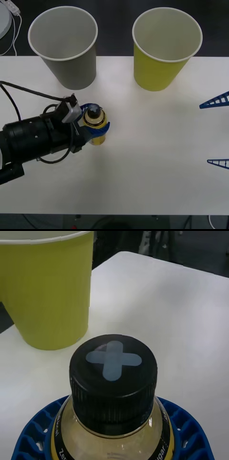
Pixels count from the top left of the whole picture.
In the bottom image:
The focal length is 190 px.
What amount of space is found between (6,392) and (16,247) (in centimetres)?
24.0

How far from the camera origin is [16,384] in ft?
1.123

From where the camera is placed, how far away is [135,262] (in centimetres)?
73.5

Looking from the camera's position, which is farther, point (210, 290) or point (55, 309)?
point (210, 290)

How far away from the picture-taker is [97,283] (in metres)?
0.607

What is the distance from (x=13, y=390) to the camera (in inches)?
13.15

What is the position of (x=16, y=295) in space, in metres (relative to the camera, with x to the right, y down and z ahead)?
(-0.154, -0.079, 0.287)

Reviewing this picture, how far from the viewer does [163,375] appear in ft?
1.232

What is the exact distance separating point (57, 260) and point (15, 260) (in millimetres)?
54

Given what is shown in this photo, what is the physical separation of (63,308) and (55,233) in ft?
0.561

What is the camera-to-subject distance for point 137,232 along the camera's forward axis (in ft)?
4.374

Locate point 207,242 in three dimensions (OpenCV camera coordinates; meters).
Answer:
(1.682, -1.865, 3.304)

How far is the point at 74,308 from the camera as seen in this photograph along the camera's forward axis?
34.6 cm

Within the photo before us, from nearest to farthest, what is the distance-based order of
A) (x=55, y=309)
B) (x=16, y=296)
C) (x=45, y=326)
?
(x=16, y=296)
(x=55, y=309)
(x=45, y=326)

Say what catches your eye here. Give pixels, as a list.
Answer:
- cap (113, 378)

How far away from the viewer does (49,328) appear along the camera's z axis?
35.3cm

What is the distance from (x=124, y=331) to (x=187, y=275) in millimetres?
402

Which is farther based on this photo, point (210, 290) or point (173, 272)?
point (173, 272)
